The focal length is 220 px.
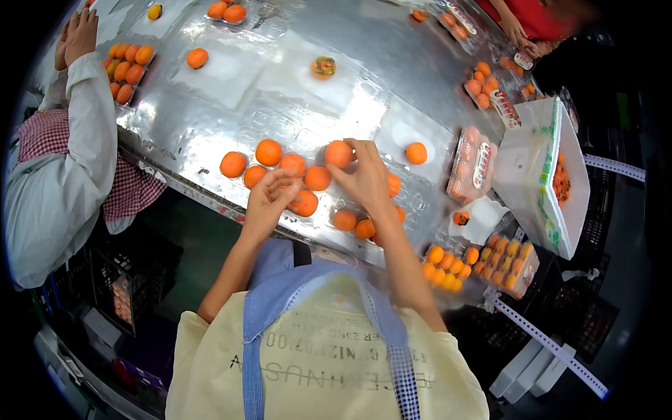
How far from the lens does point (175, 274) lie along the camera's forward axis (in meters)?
1.165

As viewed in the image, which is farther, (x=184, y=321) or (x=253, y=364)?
(x=184, y=321)

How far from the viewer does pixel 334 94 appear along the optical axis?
0.406 meters

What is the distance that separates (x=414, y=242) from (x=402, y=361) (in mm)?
385

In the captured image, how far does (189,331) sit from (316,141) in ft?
1.360

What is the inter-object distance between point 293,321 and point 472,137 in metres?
0.579

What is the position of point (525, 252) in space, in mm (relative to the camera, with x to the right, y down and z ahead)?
(590, 136, 452)

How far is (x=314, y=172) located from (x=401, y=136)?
0.221 metres

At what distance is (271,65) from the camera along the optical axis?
358 mm

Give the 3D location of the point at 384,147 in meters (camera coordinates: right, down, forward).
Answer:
(0.113, -0.133, 0.451)

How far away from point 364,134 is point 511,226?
0.730 meters

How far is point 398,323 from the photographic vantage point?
0.232m

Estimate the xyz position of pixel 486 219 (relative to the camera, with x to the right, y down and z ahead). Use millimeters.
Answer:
(464, 33, 530)

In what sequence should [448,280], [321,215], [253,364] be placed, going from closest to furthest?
[253,364]
[321,215]
[448,280]

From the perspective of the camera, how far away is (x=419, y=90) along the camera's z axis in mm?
452

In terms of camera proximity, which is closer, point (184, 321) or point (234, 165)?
point (184, 321)

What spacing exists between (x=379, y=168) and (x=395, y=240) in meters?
0.121

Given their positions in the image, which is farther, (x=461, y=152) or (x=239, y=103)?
(x=461, y=152)

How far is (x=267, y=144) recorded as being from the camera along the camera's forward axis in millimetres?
374

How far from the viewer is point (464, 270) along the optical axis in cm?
55.2

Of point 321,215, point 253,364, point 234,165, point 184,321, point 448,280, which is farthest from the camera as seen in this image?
point 448,280

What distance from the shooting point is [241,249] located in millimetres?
291

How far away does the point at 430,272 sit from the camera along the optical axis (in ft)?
1.715
